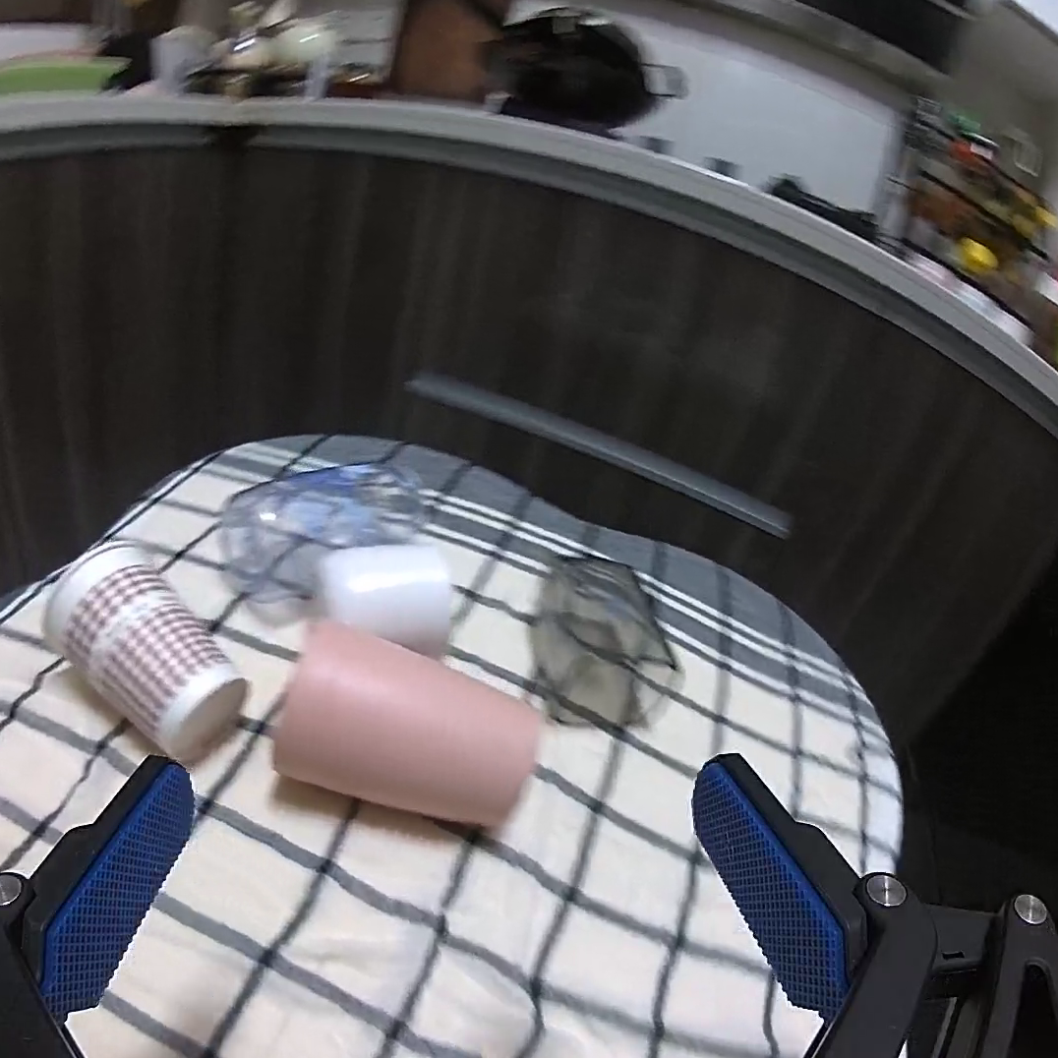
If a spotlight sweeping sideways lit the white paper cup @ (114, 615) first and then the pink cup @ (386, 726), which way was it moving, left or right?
right

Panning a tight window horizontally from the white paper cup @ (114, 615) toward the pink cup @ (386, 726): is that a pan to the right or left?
right

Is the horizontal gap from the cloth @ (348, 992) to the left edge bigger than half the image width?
no

